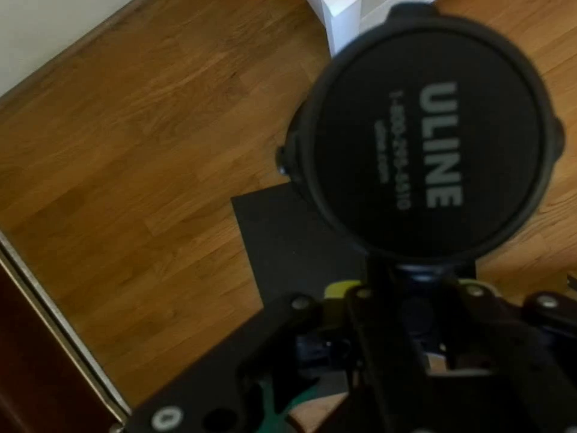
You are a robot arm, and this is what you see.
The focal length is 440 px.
distance from camera to the point at x=421, y=260: 107mm.
the point at x=184, y=79 distance from the point at x=133, y=53: 144mm.
the point at x=133, y=53 depth from viewpoint: 1154mm.
